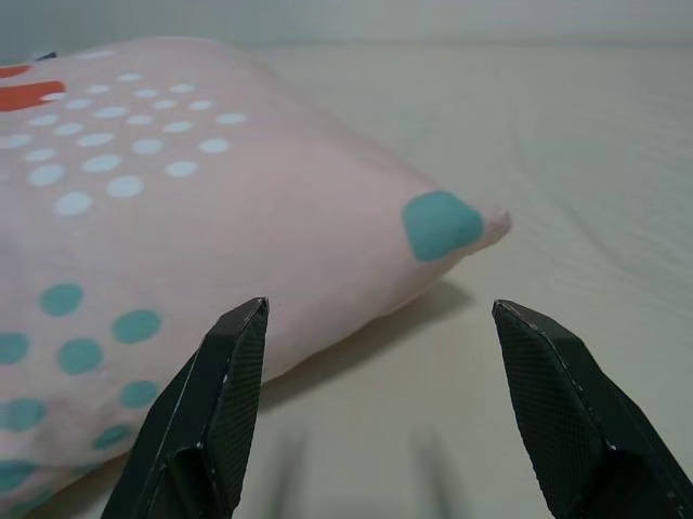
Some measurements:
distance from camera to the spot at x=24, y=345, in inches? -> 6.5in
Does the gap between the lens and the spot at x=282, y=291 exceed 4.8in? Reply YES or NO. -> YES
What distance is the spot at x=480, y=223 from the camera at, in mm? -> 227mm
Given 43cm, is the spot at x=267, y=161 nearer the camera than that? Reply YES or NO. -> YES
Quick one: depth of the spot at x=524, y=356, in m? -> 0.094m
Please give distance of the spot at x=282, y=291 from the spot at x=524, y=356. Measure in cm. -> 12.2cm
